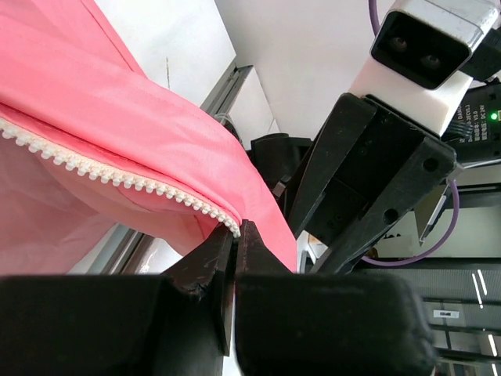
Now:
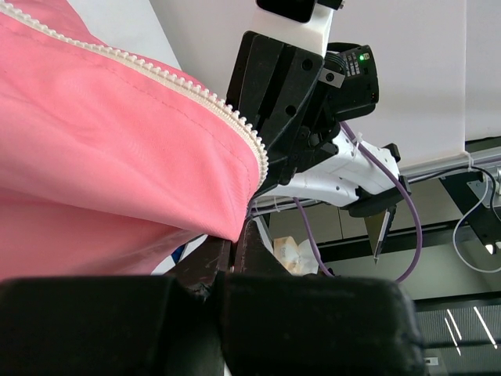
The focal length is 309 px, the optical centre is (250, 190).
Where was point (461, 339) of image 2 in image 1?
[486, 298]
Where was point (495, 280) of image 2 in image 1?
out of view
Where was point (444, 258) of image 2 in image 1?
[484, 221]
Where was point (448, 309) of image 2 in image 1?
[478, 270]
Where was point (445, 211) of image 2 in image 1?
[497, 171]
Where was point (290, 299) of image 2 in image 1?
on the gripper
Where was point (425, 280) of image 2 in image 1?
[459, 239]
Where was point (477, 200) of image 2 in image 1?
out of view
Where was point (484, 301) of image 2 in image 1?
out of view
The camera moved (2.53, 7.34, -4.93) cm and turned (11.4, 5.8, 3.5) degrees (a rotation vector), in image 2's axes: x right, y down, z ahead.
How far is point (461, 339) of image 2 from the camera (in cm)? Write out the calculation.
In image 1: (486, 298)
Lens distortion: small
Without the rotation = (486, 298) rotated by (-11.4, -5.8, -3.5) degrees = (465, 347)
Parallax in y = 347 - 339 = 8 px, too small to triangulate
Depth: about 383.5 cm
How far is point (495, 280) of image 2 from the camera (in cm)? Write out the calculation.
In image 1: out of view, so can't triangulate
Depth: about 373.4 cm
